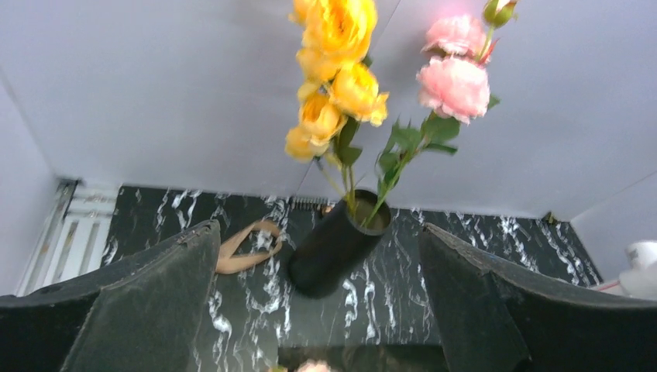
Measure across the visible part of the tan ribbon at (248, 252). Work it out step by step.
Actual size: about 6.2 cm
Endpoints: (238, 233), (255, 264)
Size in the image = sqrt((255 - 238)^2 + (264 - 233)^2) = 35 px
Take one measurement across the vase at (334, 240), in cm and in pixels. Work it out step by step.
Actual size: about 8.0 cm
Endpoints: (317, 225), (360, 264)
Size in the image = sqrt((360 - 317)^2 + (264 - 225)^2) = 58 px
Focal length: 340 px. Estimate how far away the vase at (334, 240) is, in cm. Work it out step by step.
Distance from the camera = focal length * actual size / size in the image = 340 * 8.0 / 58 = 46.9 cm
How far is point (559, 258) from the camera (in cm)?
83.0
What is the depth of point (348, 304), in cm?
58.0
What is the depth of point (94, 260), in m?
0.506
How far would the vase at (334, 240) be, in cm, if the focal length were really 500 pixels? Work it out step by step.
Distance from the camera = focal length * actual size / size in the image = 500 * 8.0 / 58 = 69.0 cm
